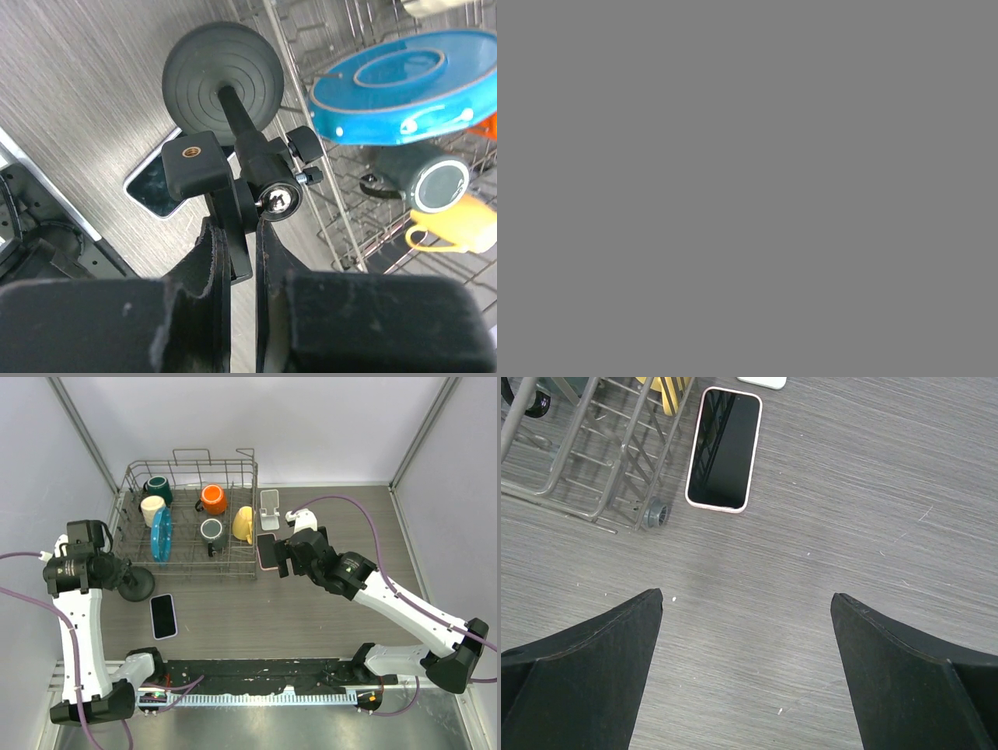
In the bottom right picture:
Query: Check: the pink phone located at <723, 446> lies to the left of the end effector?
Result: Yes
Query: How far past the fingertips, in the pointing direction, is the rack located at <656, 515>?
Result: About 16.8 cm
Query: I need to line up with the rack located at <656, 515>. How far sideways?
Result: Left by 10.0 cm
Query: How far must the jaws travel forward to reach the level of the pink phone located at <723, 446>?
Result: About 26.3 cm
